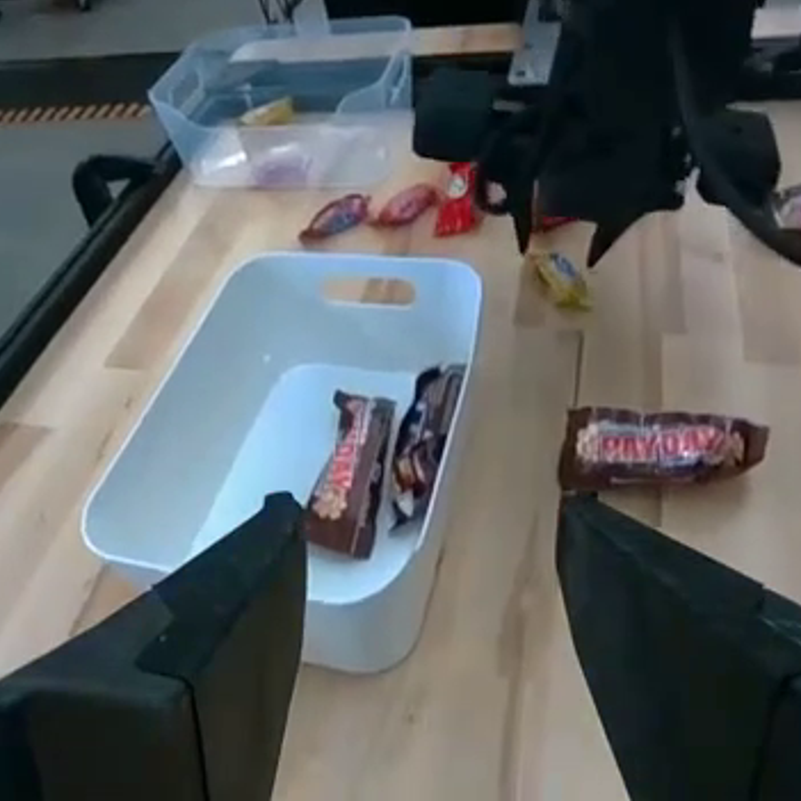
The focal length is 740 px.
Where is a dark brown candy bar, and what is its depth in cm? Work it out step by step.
Pixel: (626, 446)
Opposite edges: (562, 449), (763, 449)
Apparent size = 763 - 562 = 201 px
True size ≈ 8.9 cm
Distance from the camera = focal length × true size / apparent size = 740 × 8.9 / 201 = 32.8 cm
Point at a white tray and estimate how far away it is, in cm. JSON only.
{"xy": [231, 439], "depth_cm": 40.9}
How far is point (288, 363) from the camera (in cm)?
44.9
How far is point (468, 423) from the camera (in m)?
0.400
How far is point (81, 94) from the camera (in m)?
2.965
